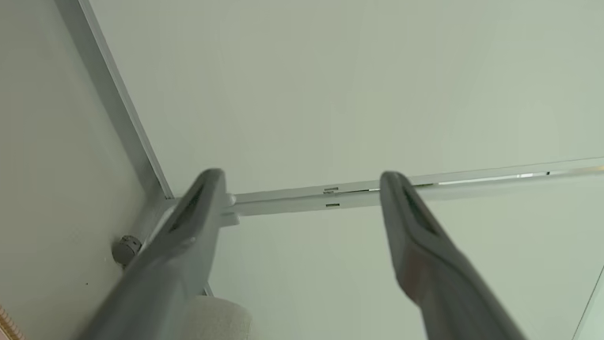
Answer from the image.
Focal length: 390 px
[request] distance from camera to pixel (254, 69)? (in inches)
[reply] That's 31 inches.
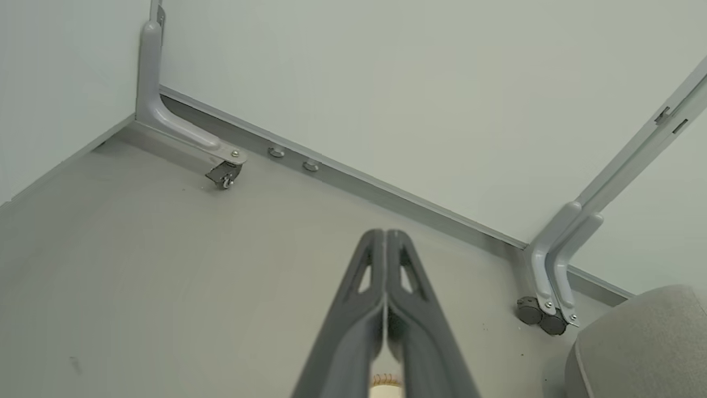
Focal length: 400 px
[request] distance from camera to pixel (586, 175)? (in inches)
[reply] That's 33 inches.
